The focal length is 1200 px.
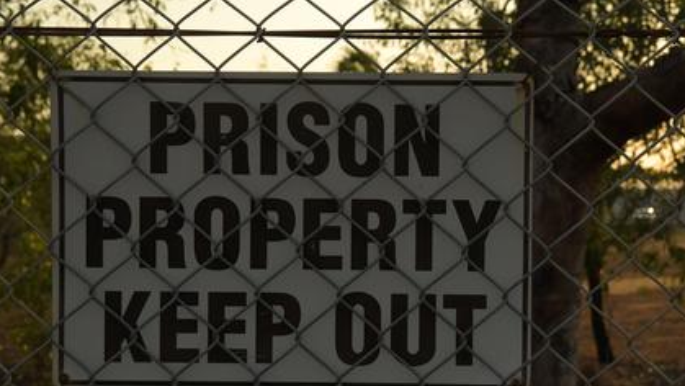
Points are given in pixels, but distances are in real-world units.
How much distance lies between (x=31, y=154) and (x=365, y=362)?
7.42 metres

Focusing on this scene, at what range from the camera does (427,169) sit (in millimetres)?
2140

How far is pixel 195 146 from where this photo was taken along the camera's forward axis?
83.5 inches

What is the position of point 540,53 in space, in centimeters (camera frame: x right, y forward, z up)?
(128, 774, 90)

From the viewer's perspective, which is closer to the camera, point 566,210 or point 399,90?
point 399,90

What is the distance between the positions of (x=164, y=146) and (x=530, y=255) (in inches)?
26.5

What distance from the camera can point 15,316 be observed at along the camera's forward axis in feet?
39.9

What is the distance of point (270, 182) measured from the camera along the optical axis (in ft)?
6.97

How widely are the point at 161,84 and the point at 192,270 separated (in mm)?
331

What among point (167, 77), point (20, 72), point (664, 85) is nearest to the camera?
point (167, 77)

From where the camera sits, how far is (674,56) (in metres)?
6.18

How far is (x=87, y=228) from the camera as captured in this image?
2.13 meters

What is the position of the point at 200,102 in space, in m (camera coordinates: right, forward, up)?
(-0.25, 2.12, 0.16)

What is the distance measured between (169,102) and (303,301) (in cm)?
42

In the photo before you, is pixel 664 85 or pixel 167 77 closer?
pixel 167 77

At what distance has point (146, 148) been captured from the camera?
212 centimetres

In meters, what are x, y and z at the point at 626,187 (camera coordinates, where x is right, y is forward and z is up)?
(2.30, 9.66, 0.05)

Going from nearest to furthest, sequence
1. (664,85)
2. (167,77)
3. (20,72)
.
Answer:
(167,77), (664,85), (20,72)

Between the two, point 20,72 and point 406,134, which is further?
point 20,72

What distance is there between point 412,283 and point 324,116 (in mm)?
334

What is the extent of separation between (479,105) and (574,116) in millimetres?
5714

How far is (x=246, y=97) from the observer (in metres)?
2.12

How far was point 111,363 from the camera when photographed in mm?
2131
